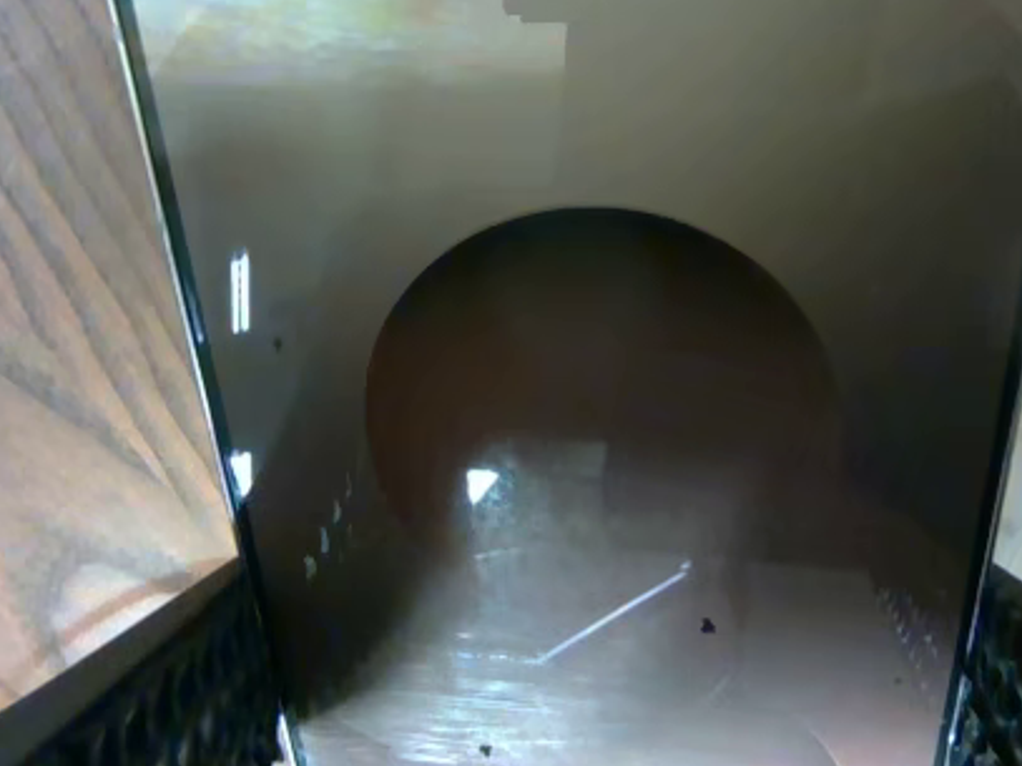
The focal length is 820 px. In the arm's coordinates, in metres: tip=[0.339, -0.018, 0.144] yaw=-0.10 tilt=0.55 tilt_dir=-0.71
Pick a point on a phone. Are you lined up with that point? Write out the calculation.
Phone: at (608, 124)
Where the gripper would land: (624, 604)
Error right in the picture ~ 0.008 m
Error up in the picture ~ 0.050 m
Picture right, in the arm's axes = (cos(yaw), sin(yaw)) = (cos(-0.10), sin(-0.10)) = (0.995, -0.100)
Picture up, in the arm's axes = (-sin(yaw), cos(yaw)) = (0.100, 0.995)
Move = error right * picture right + error up * picture up = 0.008 * (0.995, -0.100) + 0.050 * (0.100, 0.995) = (0.013, 0.049) m
New position = tip + move = (0.339, -0.018) + (0.013, 0.049) = (0.352, 0.031) m
Length of the move = sqrt(0.013**2 + 0.049**2) = 0.051 m
Lined up (within 0.02 m)? 0.051 >= 0.02, so no
